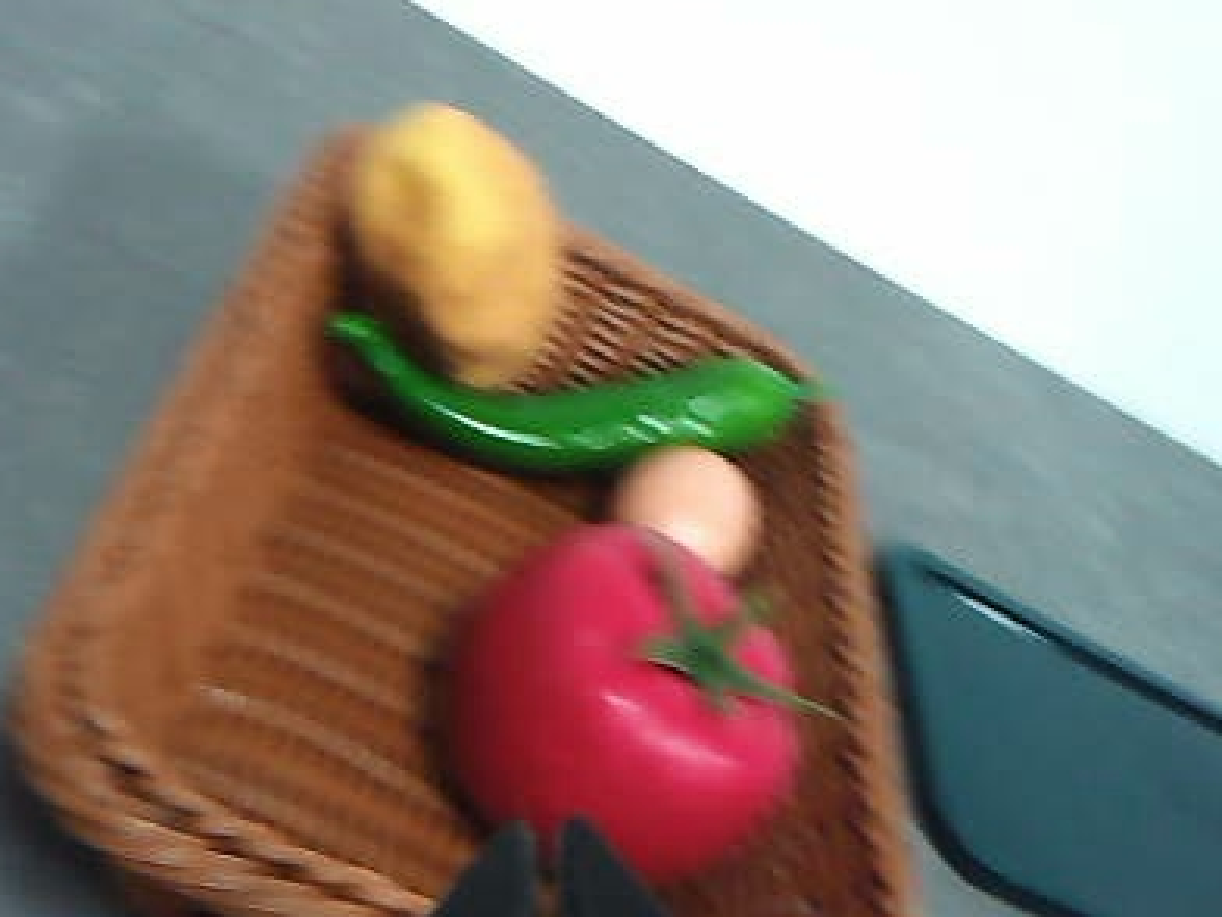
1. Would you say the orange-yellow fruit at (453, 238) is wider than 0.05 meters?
Yes
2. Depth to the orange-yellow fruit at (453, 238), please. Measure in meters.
0.384 meters from the camera.
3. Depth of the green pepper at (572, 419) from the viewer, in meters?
0.438 meters, roughly.
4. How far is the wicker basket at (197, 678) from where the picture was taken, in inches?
The depth is 12.8 inches.
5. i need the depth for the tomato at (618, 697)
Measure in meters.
0.300 meters.
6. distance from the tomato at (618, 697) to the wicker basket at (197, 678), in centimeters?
I get 9.9 centimeters.
